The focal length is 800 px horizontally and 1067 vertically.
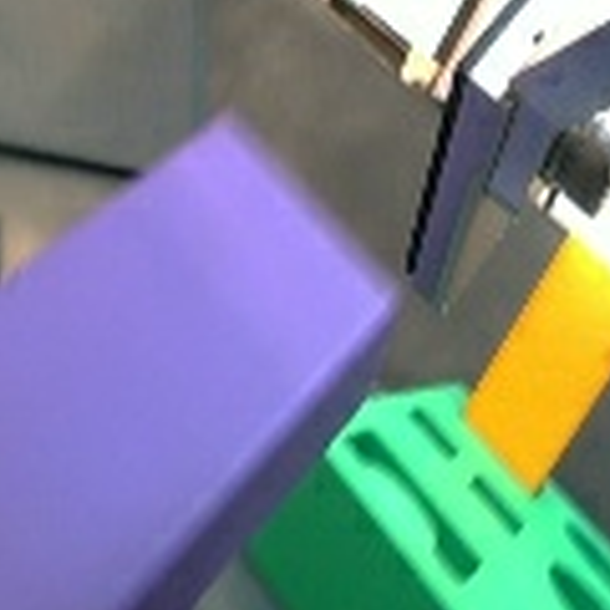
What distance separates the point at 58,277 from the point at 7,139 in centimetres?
29.8

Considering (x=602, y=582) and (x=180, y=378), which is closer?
(x=180, y=378)

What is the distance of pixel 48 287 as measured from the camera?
16.3cm

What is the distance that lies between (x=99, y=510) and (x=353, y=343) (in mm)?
61

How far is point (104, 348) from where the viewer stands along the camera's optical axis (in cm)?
15.9

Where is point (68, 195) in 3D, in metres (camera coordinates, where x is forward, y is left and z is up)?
(0.456, 0.140, 0.048)

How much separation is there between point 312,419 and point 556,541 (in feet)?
0.966

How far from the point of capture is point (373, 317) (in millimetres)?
179

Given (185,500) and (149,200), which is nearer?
(185,500)

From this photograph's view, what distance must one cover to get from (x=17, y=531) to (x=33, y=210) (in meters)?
0.300

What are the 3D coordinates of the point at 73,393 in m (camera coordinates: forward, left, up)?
(0.152, 0.045, -0.013)

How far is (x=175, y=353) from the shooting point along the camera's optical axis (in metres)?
0.162

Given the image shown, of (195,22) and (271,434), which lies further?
(195,22)

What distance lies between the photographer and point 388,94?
2.020ft

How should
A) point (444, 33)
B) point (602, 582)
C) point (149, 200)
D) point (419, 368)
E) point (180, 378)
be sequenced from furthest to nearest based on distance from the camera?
point (444, 33)
point (419, 368)
point (602, 582)
point (149, 200)
point (180, 378)

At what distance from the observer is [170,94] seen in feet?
1.968

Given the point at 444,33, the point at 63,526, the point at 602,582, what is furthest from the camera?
the point at 444,33

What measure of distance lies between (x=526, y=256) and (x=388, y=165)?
0.364ft

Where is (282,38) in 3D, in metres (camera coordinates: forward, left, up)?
(0.646, 0.019, 0.166)

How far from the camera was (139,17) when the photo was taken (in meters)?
0.569

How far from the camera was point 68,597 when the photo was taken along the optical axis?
13.4cm

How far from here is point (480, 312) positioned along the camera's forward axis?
584 millimetres

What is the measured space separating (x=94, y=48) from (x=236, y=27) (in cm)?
17.4
